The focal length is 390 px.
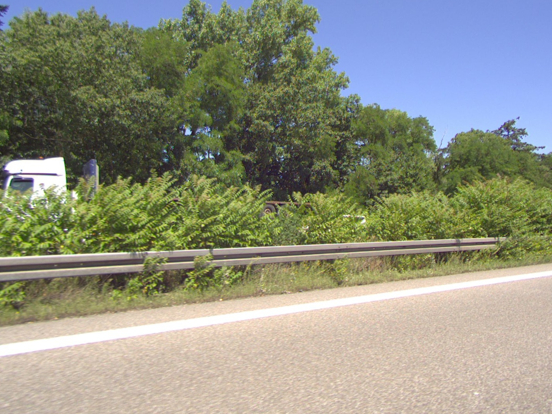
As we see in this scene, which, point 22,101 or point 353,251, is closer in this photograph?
point 353,251

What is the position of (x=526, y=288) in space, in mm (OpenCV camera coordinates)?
(4714, 1485, 7641)

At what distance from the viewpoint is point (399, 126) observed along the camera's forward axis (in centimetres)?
5931

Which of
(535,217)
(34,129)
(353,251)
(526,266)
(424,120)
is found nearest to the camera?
(353,251)

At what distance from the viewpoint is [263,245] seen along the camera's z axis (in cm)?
702

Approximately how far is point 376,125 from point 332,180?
13.0m

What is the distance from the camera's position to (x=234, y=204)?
23.5ft

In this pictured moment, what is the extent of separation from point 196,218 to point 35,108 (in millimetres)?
29374

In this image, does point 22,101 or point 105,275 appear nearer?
point 105,275

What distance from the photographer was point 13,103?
2622 centimetres

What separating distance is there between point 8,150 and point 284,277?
30068 millimetres

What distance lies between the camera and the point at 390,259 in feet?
30.9

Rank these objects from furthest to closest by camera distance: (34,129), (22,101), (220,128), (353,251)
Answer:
(220,128), (34,129), (22,101), (353,251)

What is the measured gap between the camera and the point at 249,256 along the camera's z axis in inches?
268

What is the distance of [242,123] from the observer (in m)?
37.9

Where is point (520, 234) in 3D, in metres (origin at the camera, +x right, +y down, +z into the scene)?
(6.90, 0.74, 11.42)

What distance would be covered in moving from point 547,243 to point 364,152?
39.8 m

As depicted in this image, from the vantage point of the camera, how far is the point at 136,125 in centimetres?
3218

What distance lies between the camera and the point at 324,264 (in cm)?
782

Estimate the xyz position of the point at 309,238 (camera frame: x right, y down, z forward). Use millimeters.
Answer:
(697, 644, 8200)

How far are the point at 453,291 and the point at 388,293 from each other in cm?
128

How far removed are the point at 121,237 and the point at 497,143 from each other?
210 feet

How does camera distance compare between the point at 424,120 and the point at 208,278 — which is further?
the point at 424,120
